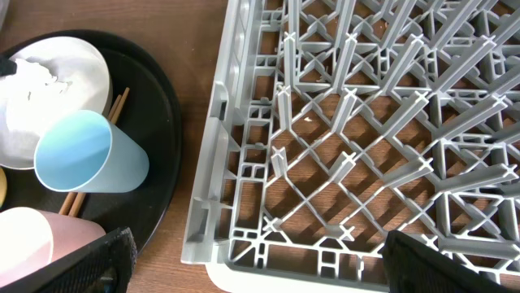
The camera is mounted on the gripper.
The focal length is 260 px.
<question>Of the gripper's left or right sides in the wrist camera view, which one has the light blue cup?
(A) left
(B) right</question>
<answer>(A) left</answer>
<question>A card covers exactly one half of the image, right or left. Which half must it be if the part of the black tray seen at (x=134, y=210) is hidden?
(A) right
(B) left</question>
<answer>(B) left</answer>
